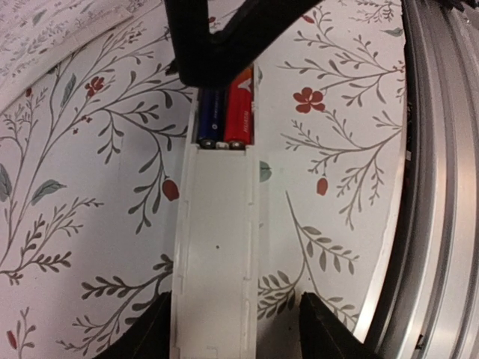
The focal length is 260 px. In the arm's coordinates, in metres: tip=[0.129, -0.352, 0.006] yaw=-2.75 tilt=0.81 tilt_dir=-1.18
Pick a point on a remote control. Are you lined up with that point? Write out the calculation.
Remote control: at (217, 254)
Going straight down, the gripper lands at: (238, 305)
Gap right in the image ≈ -0.007 m
Gap up in the image ≈ 0.019 m
Image right, in the arm's axes = (cos(yaw), sin(yaw)) = (cos(-2.75), sin(-2.75)) = (-0.924, -0.382)
Image up, in the arm's axes = (-sin(yaw), cos(yaw)) = (0.382, -0.924)
Move = gap right * image right + gap up * image up = -0.007 * (-0.924, -0.382) + 0.019 * (0.382, -0.924) = (0.014, -0.015) m
Goal = tip + move = (0.129, -0.352) + (0.014, -0.015) = (0.143, -0.367) m
Length of the move = sqrt(0.014^2 + (-0.015)^2) = 0.021 m
Lined up (within 0.02 m)? 0.021 >= 0.02, so no
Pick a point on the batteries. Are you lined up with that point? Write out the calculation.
Batteries: at (228, 120)
Going straight down, the gripper lands at: (238, 305)
Gap right in the image ≈ -0.003 m
Gap up in the image ≈ 0.072 m
Image right, in the arm's axes = (cos(yaw), sin(yaw)) = (cos(-2.75), sin(-2.75)) = (-0.924, -0.382)
Image up, in the arm's axes = (-sin(yaw), cos(yaw)) = (0.382, -0.924)
Move = gap right * image right + gap up * image up = -0.003 * (-0.924, -0.382) + 0.072 * (0.382, -0.924) = (0.030, -0.065) m
Goal = tip + move = (0.129, -0.352) + (0.030, -0.065) = (0.159, -0.417) m
Length of the move = sqrt(0.030^2 + (-0.065)^2) = 0.072 m
Lined up (within 0.02 m)? 0.072 >= 0.02, so no
